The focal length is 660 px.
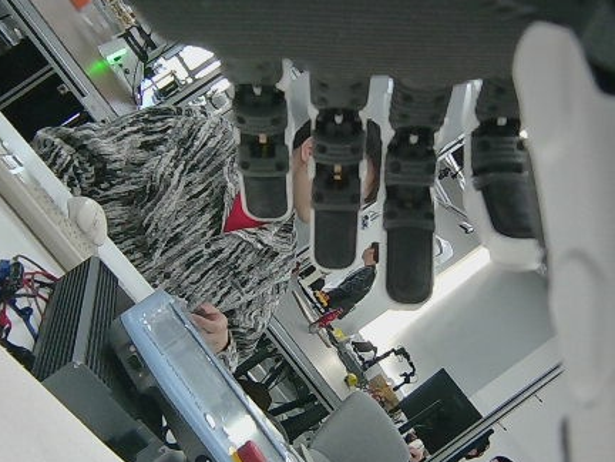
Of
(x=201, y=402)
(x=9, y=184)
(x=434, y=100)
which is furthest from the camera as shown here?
(x=9, y=184)

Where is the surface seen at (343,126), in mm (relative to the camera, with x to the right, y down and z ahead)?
(10, -30, 187)

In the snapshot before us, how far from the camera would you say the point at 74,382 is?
21.31 inches

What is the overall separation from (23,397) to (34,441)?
31mm

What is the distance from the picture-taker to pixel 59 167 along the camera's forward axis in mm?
1226

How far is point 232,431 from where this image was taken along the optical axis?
65.7 cm

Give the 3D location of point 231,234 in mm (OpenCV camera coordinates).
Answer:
(-153, 7, 1344)

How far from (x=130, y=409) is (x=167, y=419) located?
1.50 inches

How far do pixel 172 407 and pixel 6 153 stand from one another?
0.439 meters

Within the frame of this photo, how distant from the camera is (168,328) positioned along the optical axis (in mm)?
684

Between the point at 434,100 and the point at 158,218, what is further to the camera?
the point at 158,218

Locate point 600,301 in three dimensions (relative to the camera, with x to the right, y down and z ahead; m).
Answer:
(0.031, 0.008, 0.068)

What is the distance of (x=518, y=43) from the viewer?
0.284 ft

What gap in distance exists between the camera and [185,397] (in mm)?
592

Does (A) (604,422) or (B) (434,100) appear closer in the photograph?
(A) (604,422)

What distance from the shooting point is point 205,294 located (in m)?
1.358

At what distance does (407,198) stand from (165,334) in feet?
1.690

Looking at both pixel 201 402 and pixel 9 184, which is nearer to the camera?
pixel 201 402

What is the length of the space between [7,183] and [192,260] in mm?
559

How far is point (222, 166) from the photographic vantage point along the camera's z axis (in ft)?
4.292

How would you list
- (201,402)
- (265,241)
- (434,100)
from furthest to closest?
1. (265,241)
2. (201,402)
3. (434,100)

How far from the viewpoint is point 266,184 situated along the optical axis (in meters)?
0.206

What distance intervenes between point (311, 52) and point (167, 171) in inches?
48.30
